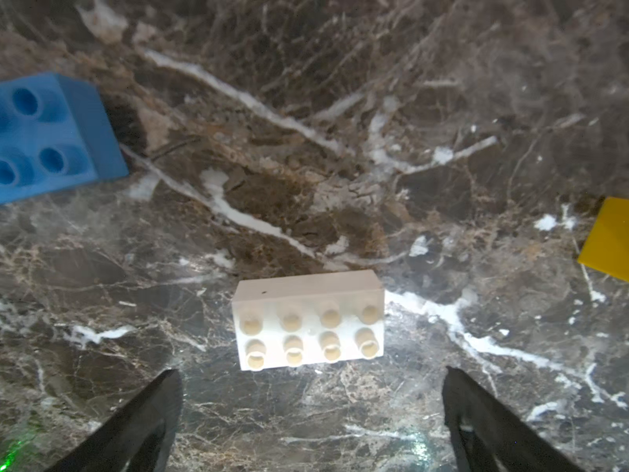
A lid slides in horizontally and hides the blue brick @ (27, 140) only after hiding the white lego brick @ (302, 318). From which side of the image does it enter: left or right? Right.
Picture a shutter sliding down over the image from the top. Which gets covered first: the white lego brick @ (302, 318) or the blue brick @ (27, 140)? The blue brick.
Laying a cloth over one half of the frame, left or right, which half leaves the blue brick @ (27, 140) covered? Left.
